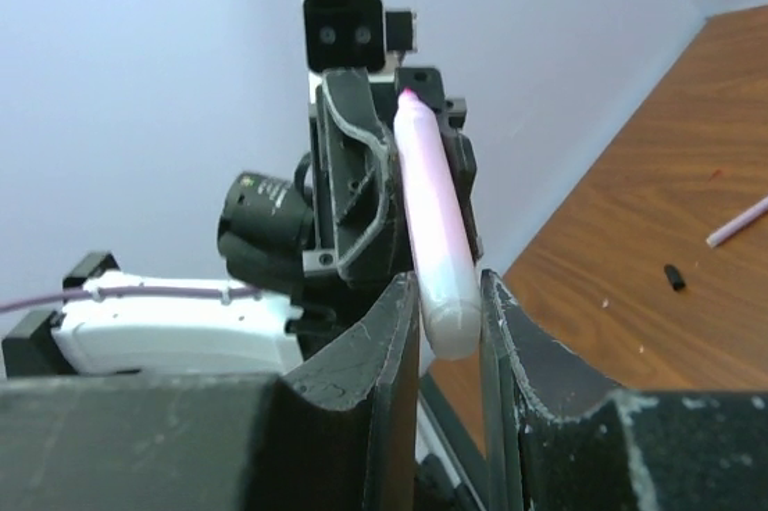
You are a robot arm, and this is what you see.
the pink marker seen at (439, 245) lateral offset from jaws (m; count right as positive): -0.003
